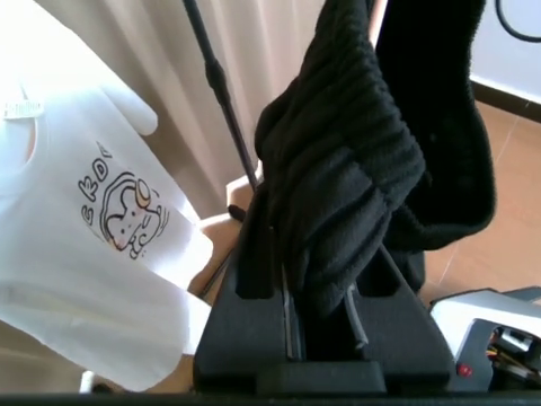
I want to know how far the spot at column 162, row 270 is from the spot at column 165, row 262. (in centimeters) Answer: About 2.0 centimeters, straight-line.
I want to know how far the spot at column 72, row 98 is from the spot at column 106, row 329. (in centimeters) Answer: About 32.3 centimeters, straight-line.
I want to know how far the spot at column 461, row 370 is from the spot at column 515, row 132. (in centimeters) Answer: About 99.8 centimeters, straight-line.
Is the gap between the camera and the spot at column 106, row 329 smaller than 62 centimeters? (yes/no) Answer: Yes.
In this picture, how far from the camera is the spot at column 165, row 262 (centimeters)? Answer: 80.7 centimeters.
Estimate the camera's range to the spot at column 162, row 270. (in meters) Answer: That's 0.811 meters.
